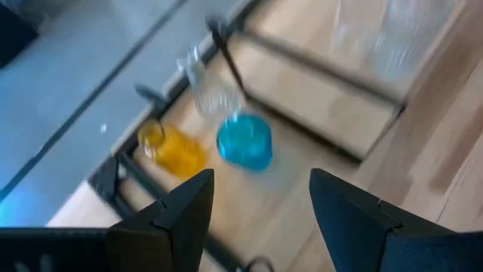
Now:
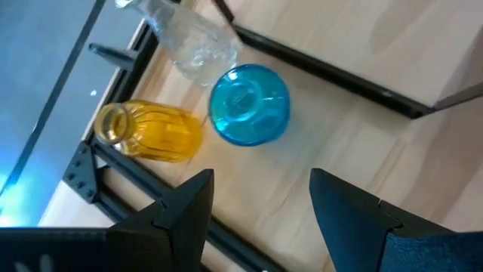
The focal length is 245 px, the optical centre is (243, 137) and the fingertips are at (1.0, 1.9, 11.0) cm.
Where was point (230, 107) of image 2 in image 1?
[232, 138]
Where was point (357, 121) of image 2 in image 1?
[319, 163]
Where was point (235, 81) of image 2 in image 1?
[237, 122]
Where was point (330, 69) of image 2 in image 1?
[304, 125]
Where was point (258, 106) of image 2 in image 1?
[250, 141]
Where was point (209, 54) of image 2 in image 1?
[222, 103]
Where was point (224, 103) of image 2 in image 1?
[228, 135]
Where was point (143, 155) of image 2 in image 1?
[165, 163]
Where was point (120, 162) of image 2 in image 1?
[138, 173]
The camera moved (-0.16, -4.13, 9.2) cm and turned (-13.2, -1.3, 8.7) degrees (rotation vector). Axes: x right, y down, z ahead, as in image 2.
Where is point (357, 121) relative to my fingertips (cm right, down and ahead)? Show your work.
In image 1: (319, 163)
Lens distortion: small
With the camera's turn undone = (319, 163) rotated by (13.2, 1.3, -8.7) degrees = (325, 94)
Parallax in x = 325 - 357 = -32 px
Pixels from centre = 325 - 243 = 82 px
Depth = (focal length · move right - pixels from centre · move ahead) / parallax = (245 · (-0.16) - 82 · 9.2) / (-32) = (-39.2 - 754.4) / (-32) = -793.6 / (-32) = 24.8 cm
Right of the camera = (x - centre x) · depth / focal length = (357 - 243) · 24.8 / 245 = 11.5 cm
Down from the camera = (y - centre y) · depth / focal length = (121 - 137) · 24.8 / 245 = -1.6 cm
Offset = (right, down, depth) - fingertips = (11.5, -1.6, 24.8) - (1.0, 1.9, 11.0) = (10.5, -3.5, 13.8) cm
Between the fingers? no
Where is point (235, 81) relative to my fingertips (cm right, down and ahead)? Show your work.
In image 1: (237, 122)
Lens distortion: small
With the camera's turn undone = (237, 122) rotated by (13.2, 1.3, -8.7) degrees = (236, 64)
Parallax in y = 64 - 81 = -17 px
Pixels from centre = 64 - 137 = -73 px
Depth = (focal length · move down - pixels from centre · move ahead) / parallax = (245 · (-4.13) - (-73) · 9.2) / (-17) = (-1011.85 - (-671.6)) / (-17) = -340.25 / (-17) = 20.0 cm
Right of the camera = (x - centre x) · depth / focal length = (235 - 243) · 20.0 / 245 = -0.7 cm
Down from the camera = (y - centre y) · depth / focal length = (81 - 137) · 20.0 / 245 = -4.6 cm
Offset = (right, down, depth) - fingertips = (-0.7, -4.6, 20.0) - (1.0, 1.9, 11.0) = (-1.7, -6.5, 9.0) cm
Between the fingers? no
